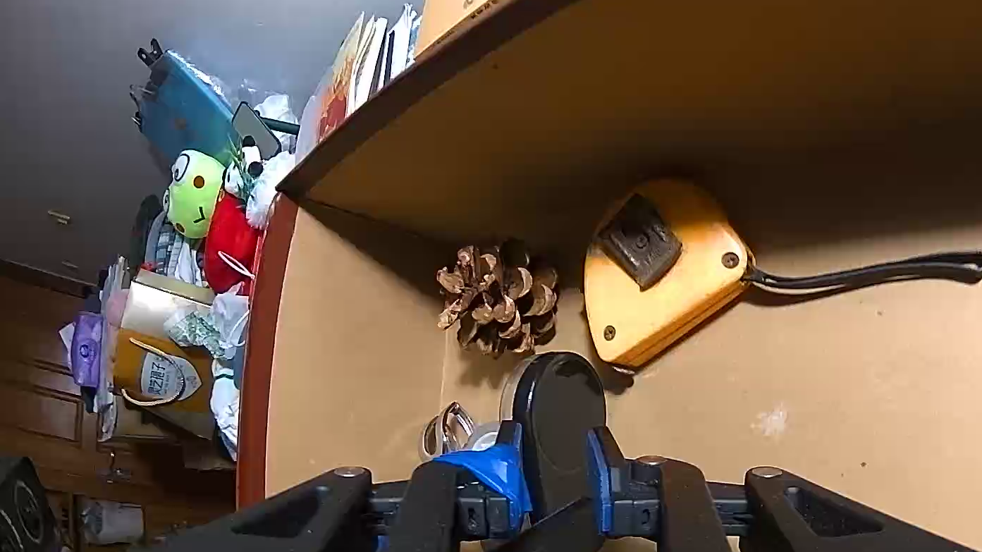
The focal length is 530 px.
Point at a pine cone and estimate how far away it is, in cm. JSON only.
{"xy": [501, 297], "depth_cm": 21.1}
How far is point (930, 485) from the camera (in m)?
0.121
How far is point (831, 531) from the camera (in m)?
0.071
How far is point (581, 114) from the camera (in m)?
0.161
